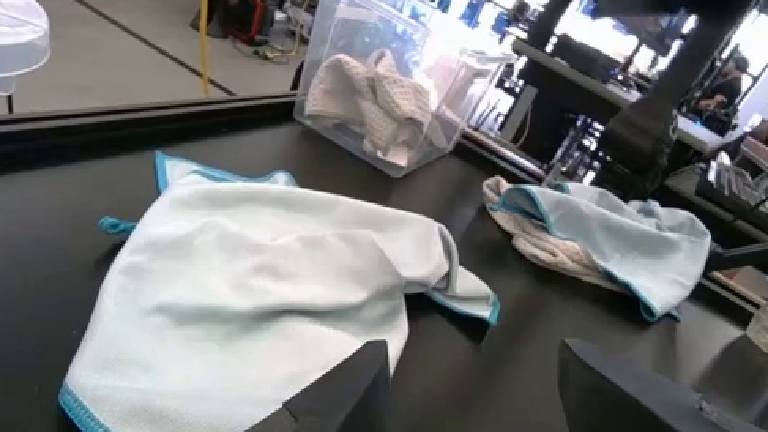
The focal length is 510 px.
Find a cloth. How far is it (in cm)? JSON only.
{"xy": [633, 245], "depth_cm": 58.7}
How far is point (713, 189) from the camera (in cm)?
92.3
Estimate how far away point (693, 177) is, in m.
1.029
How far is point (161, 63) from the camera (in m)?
2.698
